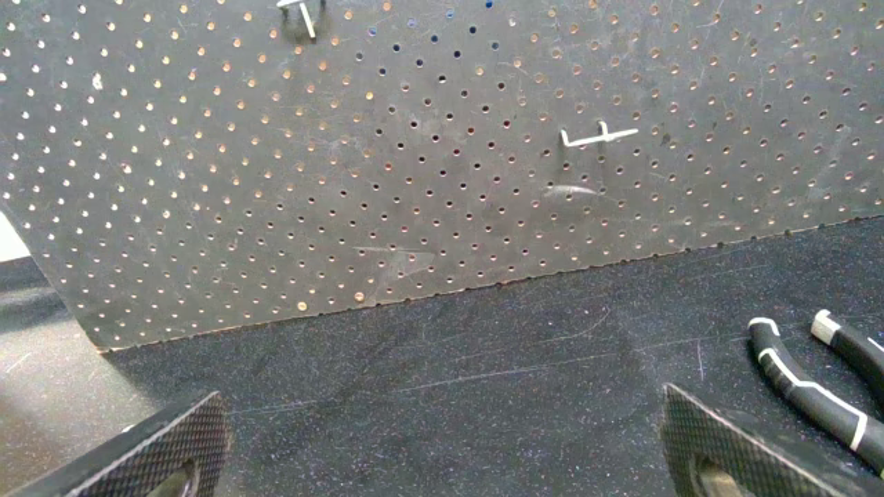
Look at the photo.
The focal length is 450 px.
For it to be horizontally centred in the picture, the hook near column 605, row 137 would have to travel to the left.
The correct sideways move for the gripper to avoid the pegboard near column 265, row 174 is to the right.
